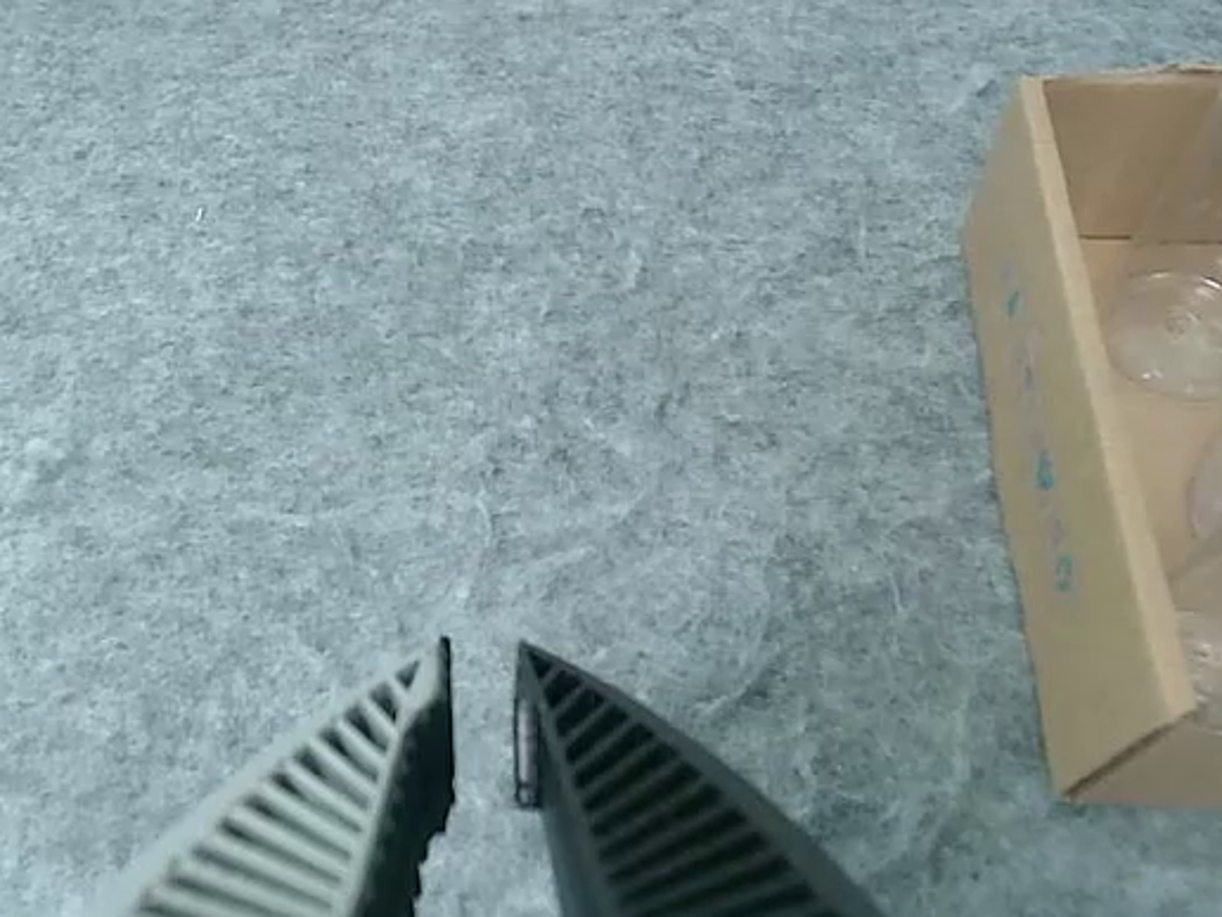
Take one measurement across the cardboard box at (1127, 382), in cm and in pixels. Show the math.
Actual size ≈ 14.3 cm
Endpoints: (1075, 80), (1200, 803)
Size in the image = sqrt((1200 - 1075)^2 + (803 - 80)^2) = 734 px
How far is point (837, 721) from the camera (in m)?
0.207
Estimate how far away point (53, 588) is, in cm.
23.1
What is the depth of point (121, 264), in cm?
27.1
